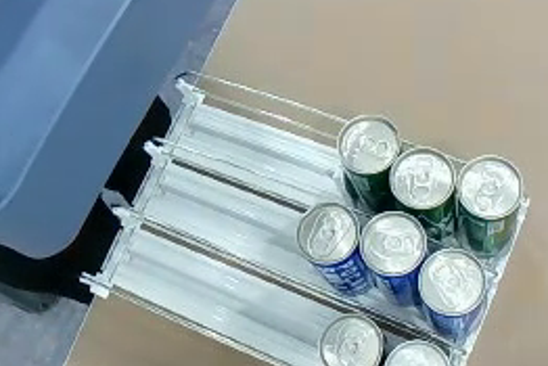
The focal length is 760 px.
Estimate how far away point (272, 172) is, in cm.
75.6
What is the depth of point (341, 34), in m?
0.781
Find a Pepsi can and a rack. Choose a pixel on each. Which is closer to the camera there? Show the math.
Pepsi can: pixel (329, 229), depth ≈ 58.7 cm
Rack: pixel (208, 258), depth ≈ 75.1 cm
Depths: 58.7 < 75.1
Answer: Pepsi can
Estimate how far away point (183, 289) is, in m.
0.750
